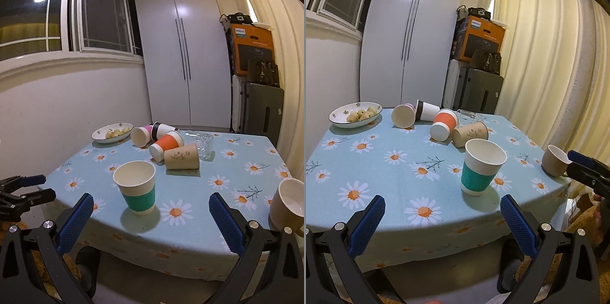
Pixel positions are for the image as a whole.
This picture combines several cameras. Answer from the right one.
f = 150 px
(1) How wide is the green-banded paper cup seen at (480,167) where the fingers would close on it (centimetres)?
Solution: 6.1 cm
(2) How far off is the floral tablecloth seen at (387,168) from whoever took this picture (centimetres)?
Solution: 29.0 cm
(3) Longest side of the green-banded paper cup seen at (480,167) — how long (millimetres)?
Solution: 104 mm
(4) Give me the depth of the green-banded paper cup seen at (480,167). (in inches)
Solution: 8.7 in
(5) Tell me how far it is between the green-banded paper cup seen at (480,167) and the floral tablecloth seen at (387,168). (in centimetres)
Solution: 19.1 cm
